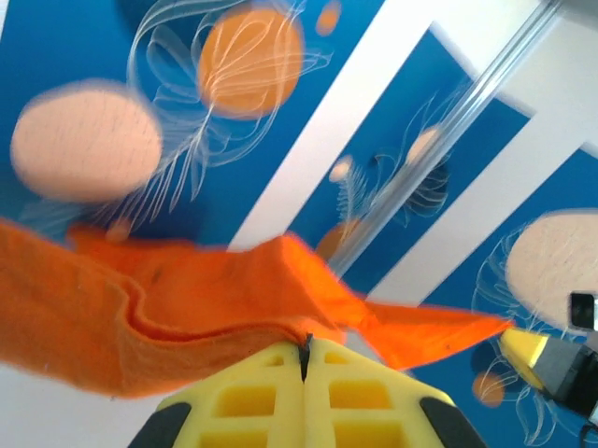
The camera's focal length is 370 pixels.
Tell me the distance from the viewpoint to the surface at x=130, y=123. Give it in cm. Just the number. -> 47.0
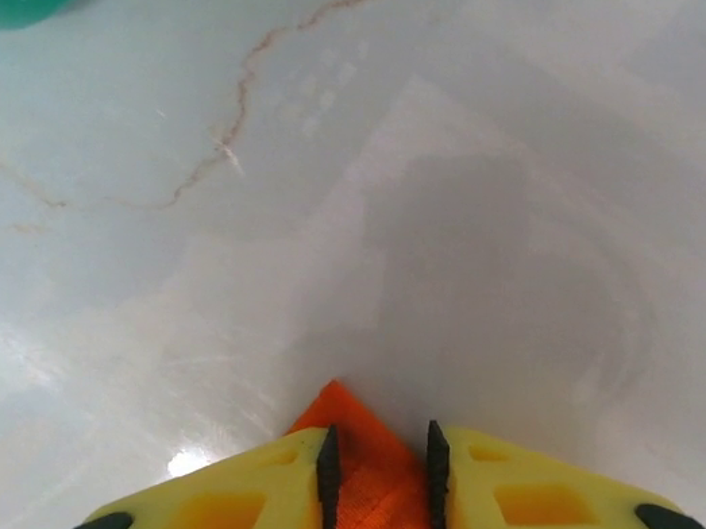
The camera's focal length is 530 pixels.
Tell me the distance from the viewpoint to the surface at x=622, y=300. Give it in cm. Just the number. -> 8.6
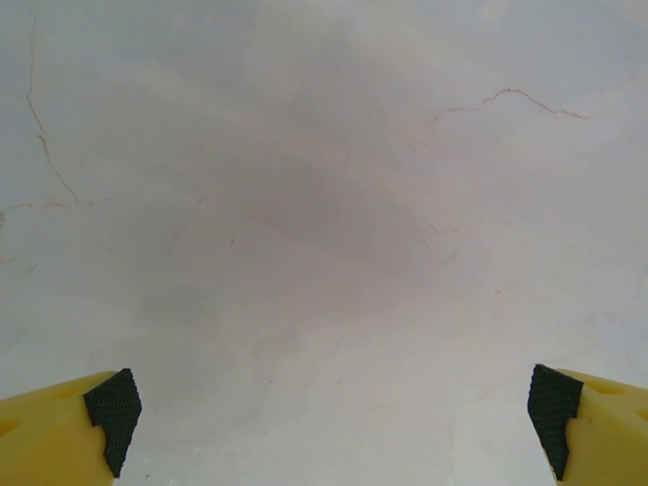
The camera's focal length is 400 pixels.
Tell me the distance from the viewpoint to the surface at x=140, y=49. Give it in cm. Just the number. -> 17.6
